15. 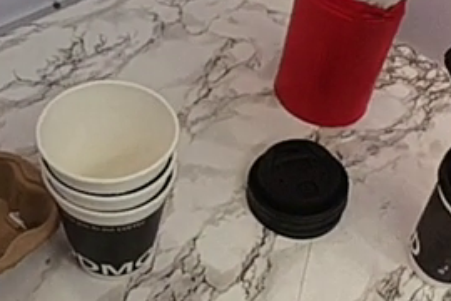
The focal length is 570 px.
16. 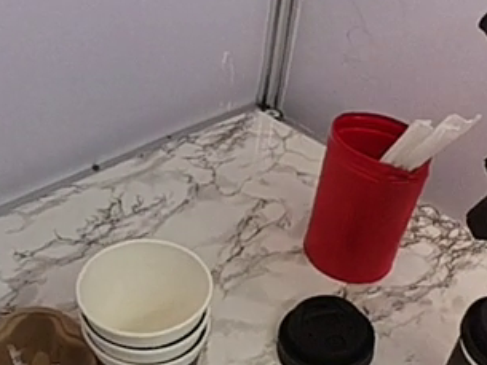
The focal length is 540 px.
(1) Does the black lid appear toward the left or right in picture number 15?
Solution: right
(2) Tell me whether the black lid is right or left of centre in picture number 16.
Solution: right
